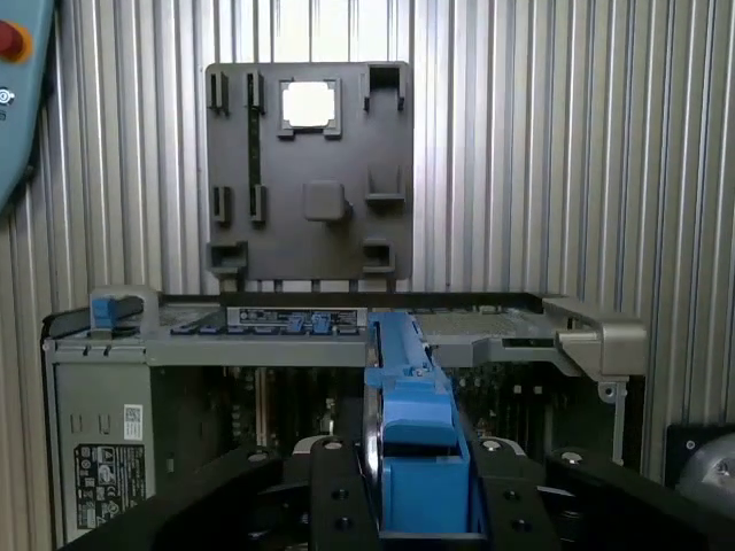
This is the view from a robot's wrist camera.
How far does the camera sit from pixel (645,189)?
I'd say 46.4 centimeters.
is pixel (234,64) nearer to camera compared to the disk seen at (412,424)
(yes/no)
No
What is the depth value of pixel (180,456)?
I'd estimate 36.1 centimeters.
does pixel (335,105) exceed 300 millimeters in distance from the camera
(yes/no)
Yes
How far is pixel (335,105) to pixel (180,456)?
Looks like 34.2 centimeters.
